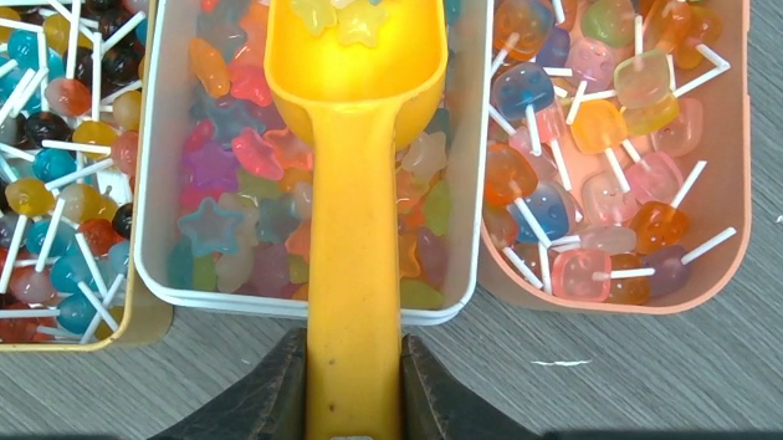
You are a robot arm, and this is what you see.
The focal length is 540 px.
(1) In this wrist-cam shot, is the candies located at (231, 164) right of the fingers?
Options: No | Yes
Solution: No
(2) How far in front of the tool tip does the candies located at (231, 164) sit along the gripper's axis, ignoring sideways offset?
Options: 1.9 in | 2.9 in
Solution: 2.9 in
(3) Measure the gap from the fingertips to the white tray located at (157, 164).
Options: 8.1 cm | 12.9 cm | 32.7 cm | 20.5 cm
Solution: 8.1 cm
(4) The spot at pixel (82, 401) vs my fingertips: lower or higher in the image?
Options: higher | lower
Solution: lower
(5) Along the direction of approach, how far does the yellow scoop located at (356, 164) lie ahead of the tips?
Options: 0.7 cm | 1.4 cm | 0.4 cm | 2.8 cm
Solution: 2.8 cm
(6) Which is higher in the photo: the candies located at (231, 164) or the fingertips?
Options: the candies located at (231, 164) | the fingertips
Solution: the candies located at (231, 164)
